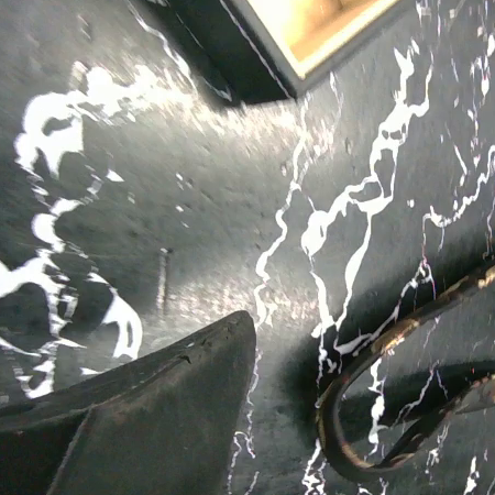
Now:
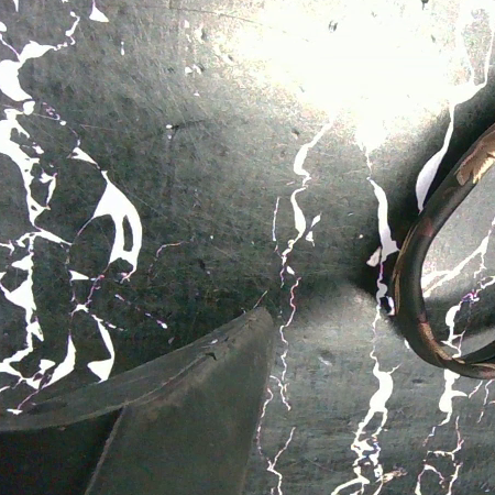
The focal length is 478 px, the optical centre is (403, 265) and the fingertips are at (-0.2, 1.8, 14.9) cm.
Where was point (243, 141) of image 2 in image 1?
[219, 257]
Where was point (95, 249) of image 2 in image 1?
[103, 348]
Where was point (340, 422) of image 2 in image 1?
[293, 463]
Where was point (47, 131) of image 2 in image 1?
[72, 263]
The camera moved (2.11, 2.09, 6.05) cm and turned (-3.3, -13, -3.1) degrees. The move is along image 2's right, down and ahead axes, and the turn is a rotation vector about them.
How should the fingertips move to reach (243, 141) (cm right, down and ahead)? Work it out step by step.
In image 1: (219, 257)
Lens distortion: small
With the camera's turn undone = (219, 257) rotated by (3.3, 13, 3.1) degrees = (336, 224)
Disparity in x = 336 - 243 = 93 px
Pixels from centre = 336 - 403 = -67 px
Depth = (focal length · move right - pixels from centre · move ahead) / disparity = (478 · 2.11 - (-67) · 6.05) / 93 = (1008.58 - (-405.35)) / 93 = 1413.93 / 93 = 15.2 cm
Right of the camera = (x - centre x) · depth / focal length = (243 - 403) · 15.2 / 478 = -5.1 cm
Down from the camera = (y - centre y) · depth / focal length = (141 - 265) · 15.2 / 478 = -3.9 cm
Offset = (right, down, depth) - fingertips = (-5.1, -3.9, 15.2) - (-0.2, 1.8, 14.9) = (-4.9, -5.7, 0.3) cm
If I closed now, would that point be between the fingertips? no
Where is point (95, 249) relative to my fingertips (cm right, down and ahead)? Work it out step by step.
In image 1: (103, 348)
Lens distortion: small
With the camera's turn undone = (103, 348) rotated by (3.3, 13, 3.1) degrees = (236, 301)
Disparity in x = 236 - 95 = 141 px
Pixels from centre = 236 - 403 = -167 px
Depth = (focal length · move right - pixels from centre · move ahead) / disparity = (478 · 2.11 - (-167) · 6.05) / 141 = (1008.58 - (-1010.35)) / 141 = 2018.93 / 141 = 14.3 cm
Right of the camera ≈ -9.4 cm
Down from the camera ≈ -0.5 cm
Offset = (right, down, depth) - fingertips = (-9.4, -0.5, 14.3) - (-0.2, 1.8, 14.9) = (-9.2, -2.3, -0.6) cm
If I closed now, would that point be between the fingertips? no
